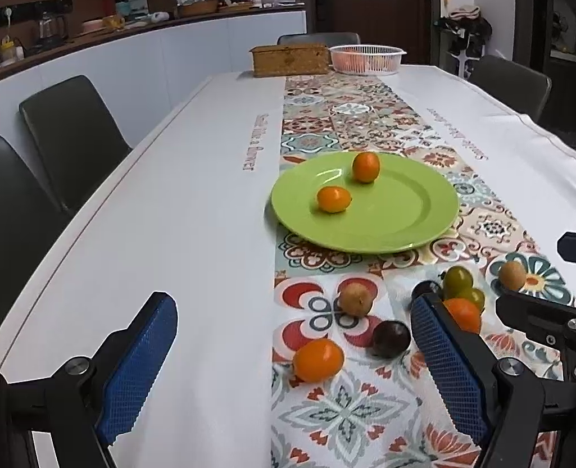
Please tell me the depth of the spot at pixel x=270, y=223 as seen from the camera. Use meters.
0.394
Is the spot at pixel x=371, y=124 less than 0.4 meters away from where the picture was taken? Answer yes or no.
no
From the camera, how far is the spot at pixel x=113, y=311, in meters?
0.295
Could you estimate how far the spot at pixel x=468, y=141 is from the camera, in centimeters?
54.8
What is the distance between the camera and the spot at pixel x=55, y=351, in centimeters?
25.2
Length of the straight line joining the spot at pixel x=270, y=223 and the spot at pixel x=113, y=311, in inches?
7.8
